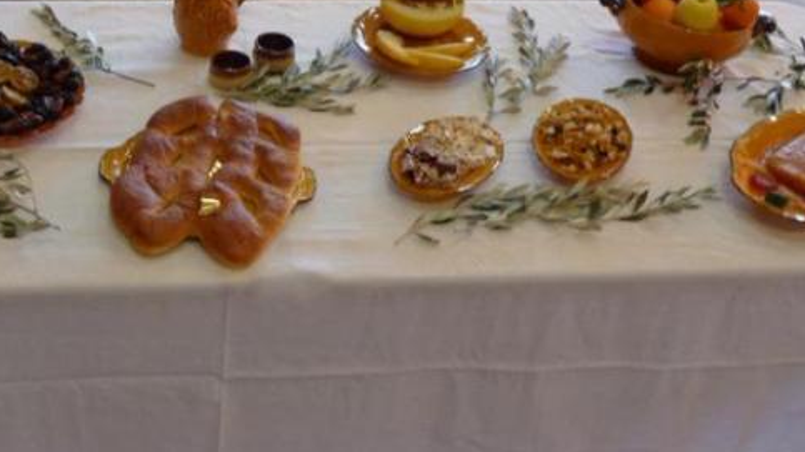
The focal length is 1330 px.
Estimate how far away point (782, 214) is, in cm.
189.3
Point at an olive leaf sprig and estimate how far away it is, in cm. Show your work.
Pixel: (559, 207)
Edge pixels: (412, 224), (715, 194)
Size in pixels = √((715 - 412)² + (224 - 194)²) = 304 px
True size ≈ 44.0 cm
Depth = focal length · true size / size in pixels = 1330 · 44.0 / 304 = 192.5 cm
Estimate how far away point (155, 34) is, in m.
2.344
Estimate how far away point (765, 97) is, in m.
2.197
